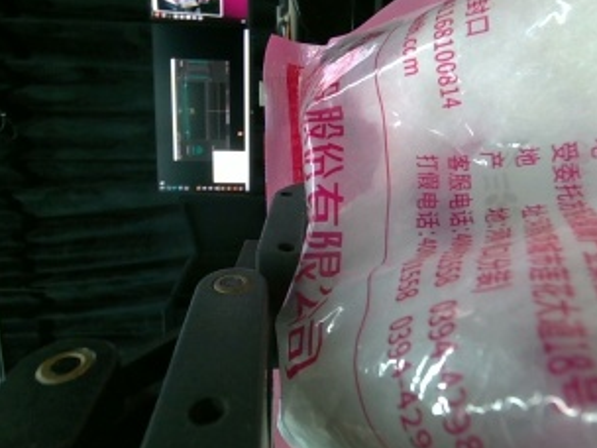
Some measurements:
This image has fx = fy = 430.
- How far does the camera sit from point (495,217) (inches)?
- Approximately 3.9 inches
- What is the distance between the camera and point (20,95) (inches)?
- Approximately 83.7 inches
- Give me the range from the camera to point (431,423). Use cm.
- Approximately 6.7 centimeters
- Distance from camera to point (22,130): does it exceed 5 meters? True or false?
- False
